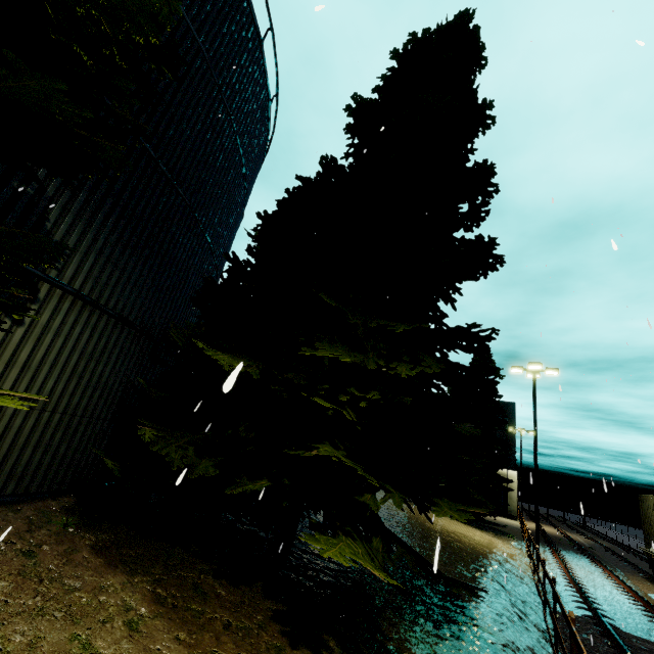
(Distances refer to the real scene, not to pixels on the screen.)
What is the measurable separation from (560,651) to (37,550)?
9917 mm

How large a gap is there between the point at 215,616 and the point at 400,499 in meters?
2.86

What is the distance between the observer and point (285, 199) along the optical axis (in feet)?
27.5

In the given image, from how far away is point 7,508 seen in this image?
4.50 m

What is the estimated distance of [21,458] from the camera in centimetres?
479

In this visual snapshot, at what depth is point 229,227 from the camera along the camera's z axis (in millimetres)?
10531

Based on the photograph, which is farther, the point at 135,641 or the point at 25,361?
the point at 25,361

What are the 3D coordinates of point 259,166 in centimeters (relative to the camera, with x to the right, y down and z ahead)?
(-270, -641, 1302)

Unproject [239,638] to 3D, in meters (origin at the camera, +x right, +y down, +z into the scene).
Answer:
(-1.01, 3.58, 3.76)

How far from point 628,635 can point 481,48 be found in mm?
16976

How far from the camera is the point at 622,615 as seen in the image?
10047 mm

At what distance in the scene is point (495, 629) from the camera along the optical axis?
19.4 feet

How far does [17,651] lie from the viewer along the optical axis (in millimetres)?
2691

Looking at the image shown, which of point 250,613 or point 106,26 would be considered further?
point 250,613

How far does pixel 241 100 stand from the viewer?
926 centimetres

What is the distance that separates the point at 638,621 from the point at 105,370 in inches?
631

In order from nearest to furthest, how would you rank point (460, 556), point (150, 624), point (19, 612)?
point (19, 612), point (150, 624), point (460, 556)

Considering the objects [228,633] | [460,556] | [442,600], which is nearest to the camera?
[228,633]

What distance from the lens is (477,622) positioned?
19.6 feet

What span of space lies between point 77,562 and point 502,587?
10567 mm

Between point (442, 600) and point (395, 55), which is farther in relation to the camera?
point (395, 55)

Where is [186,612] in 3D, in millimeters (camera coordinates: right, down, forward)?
(-1653, 3361, 3848)

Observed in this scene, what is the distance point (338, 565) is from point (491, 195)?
942 centimetres
